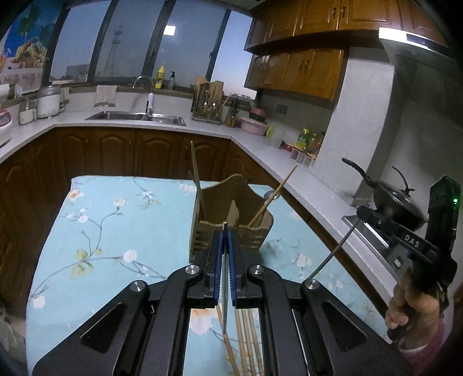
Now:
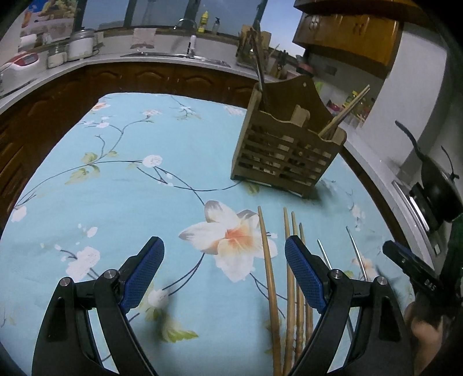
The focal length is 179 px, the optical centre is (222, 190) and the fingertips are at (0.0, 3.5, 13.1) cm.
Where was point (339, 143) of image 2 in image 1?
[268, 227]
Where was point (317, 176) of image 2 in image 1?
[255, 250]
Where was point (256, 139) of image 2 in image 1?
[201, 239]
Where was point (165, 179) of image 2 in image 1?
[143, 271]
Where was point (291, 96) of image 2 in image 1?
[227, 195]
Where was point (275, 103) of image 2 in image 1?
[213, 204]
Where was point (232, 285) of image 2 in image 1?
[198, 336]
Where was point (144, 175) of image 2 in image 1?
[127, 269]
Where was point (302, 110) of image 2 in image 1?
[234, 209]
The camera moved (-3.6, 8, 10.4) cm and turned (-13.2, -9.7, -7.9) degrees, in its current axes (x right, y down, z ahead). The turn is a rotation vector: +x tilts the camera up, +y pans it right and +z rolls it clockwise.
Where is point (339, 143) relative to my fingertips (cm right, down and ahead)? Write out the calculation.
Same point in image 1: (268, 227)
Lens distortion: too large to triangulate
Depth ≈ 21.8 cm
Right of the camera ≈ 17.4 cm
Down from the camera ≈ -6.9 cm
From the fingertips = (right, down, depth) - fingertips = (17.4, -6.9, 21.8) - (0.0, 3.5, 13.1) = (17.4, -10.4, 8.7) cm
Would closing now pinch that exact spot? no
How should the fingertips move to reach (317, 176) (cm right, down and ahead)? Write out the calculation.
Same point in image 1: (255, 250)
Lens distortion: too large to triangulate
Depth ≈ 26.4 cm
Right of the camera ≈ 15.6 cm
Down from the camera ≈ -2.2 cm
From the fingertips = (right, down, depth) - fingertips = (15.6, -2.2, 26.4) - (0.0, 3.5, 13.1) = (15.6, -5.7, 13.3) cm
Would closing now pinch that exact spot? no
